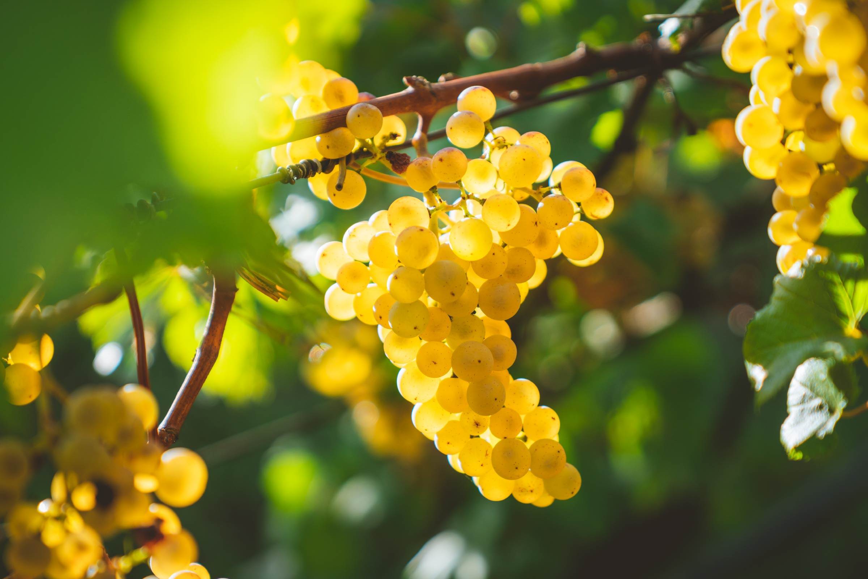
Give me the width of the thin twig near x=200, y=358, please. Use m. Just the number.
0.006
